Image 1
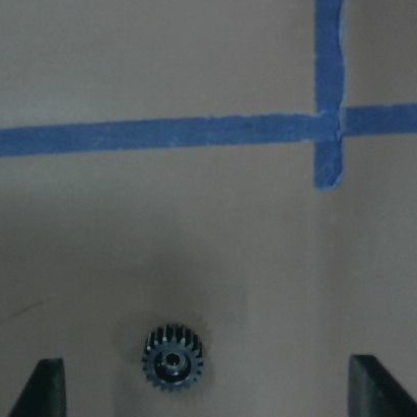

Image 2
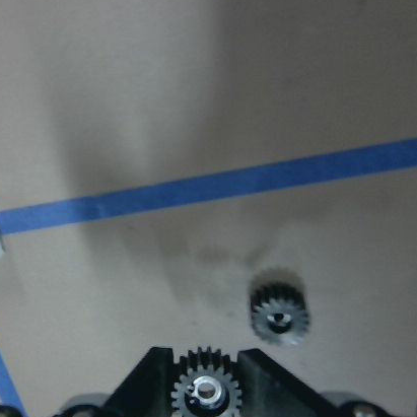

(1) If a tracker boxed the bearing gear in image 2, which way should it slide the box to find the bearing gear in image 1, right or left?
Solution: left
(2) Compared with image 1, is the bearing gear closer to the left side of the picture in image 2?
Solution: no
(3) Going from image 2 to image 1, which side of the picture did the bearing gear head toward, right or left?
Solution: left
